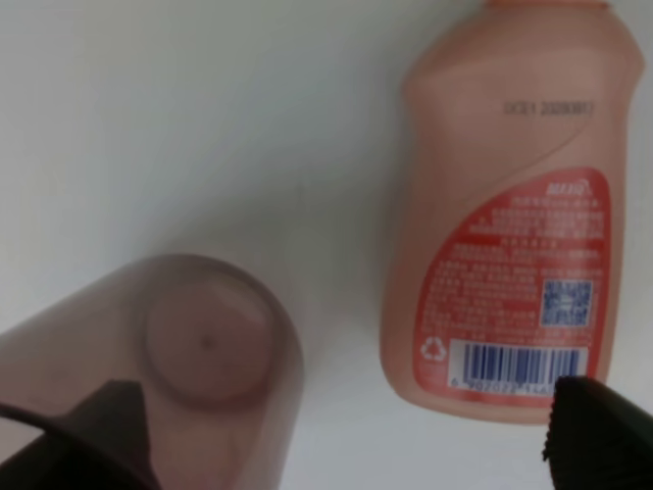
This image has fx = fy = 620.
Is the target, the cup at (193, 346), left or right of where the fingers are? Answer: Should be left.
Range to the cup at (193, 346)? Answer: The camera is 18.4 cm from the cup at (193, 346).
